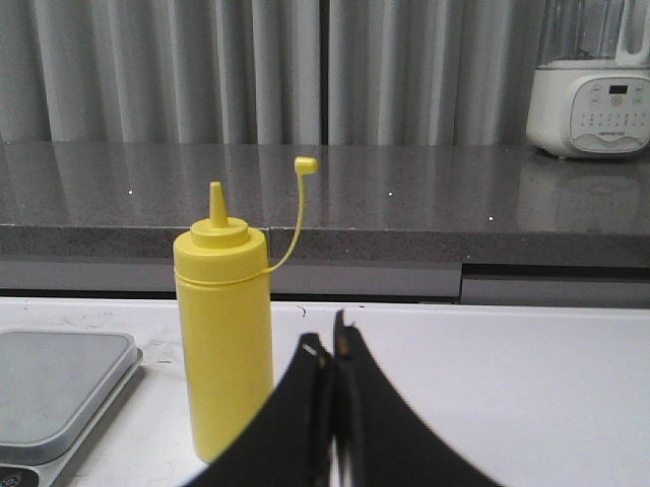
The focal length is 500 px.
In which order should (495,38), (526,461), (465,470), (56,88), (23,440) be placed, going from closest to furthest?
(465,470), (23,440), (526,461), (495,38), (56,88)

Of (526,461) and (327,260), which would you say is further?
(327,260)

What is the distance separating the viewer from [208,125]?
121.4 centimetres

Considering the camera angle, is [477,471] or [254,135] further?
[254,135]

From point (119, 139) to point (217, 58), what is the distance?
0.32 meters

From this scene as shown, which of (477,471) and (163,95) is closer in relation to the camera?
(477,471)

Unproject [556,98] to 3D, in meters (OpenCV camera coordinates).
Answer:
(0.420, -0.239, 0.906)

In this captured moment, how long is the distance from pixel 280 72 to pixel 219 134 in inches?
8.44

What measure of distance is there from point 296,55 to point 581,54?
0.62 metres

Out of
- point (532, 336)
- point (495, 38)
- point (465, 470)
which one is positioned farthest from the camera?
point (495, 38)

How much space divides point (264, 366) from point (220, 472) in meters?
0.30

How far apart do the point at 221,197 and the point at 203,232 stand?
0.086 ft

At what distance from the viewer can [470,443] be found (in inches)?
15.15

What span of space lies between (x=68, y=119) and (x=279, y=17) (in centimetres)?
55.6

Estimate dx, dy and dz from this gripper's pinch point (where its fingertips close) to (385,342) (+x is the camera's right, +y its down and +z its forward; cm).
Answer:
(6.3, 8.4, 40.5)

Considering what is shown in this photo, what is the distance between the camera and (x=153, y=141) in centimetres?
123.0

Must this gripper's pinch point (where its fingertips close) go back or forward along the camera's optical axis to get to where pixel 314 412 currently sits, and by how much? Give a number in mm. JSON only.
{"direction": "back", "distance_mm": 37}

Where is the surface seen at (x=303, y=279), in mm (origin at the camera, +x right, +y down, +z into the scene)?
(-23, 59, 613)

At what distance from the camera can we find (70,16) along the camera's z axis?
3.754ft

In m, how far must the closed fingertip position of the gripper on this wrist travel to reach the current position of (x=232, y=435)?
0.27

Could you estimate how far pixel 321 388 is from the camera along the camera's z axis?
8.7 cm

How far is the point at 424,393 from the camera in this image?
443 millimetres

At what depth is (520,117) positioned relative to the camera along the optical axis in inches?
45.63

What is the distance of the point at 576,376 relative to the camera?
0.46 meters

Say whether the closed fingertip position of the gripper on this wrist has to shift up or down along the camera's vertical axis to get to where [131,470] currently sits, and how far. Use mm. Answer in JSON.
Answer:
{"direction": "down", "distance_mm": 139}

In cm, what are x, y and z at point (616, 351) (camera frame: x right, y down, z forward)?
(29.3, 11.9, 50.2)

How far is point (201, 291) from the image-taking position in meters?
0.32
